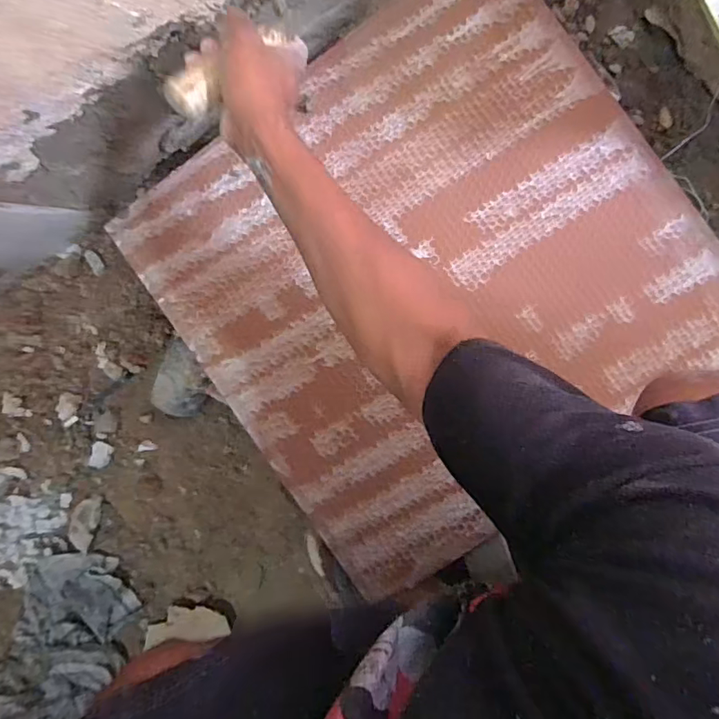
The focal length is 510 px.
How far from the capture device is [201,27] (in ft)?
1.598

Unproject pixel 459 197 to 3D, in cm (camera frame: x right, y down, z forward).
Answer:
(12.4, -19.8, 59.5)

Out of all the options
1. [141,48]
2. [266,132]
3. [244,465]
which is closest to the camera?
[266,132]

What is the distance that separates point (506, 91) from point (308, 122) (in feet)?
0.794

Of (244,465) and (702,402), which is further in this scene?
(244,465)

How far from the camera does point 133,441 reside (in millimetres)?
792

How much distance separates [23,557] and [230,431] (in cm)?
40.7

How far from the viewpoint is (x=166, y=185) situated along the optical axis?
2.202 ft

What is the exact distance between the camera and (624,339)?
0.570 metres

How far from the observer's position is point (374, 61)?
602mm

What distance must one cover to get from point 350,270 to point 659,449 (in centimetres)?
25.4

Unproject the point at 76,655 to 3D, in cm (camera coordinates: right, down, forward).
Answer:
(-42.3, 44.8, 86.5)

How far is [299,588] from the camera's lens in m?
0.753

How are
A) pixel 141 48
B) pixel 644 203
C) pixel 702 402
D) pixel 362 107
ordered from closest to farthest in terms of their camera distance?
pixel 702 402 → pixel 141 48 → pixel 644 203 → pixel 362 107

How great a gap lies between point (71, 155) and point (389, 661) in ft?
1.879

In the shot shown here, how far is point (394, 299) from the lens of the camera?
0.385 meters

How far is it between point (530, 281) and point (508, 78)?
24.3 centimetres

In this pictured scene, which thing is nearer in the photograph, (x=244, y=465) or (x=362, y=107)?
(x=362, y=107)

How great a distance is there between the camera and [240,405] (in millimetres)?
667

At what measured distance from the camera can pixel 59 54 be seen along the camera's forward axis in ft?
1.441

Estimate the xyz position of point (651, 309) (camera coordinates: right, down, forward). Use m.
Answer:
(0.346, -0.060, 0.560)

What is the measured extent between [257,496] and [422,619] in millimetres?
460

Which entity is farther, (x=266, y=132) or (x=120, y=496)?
(x=120, y=496)
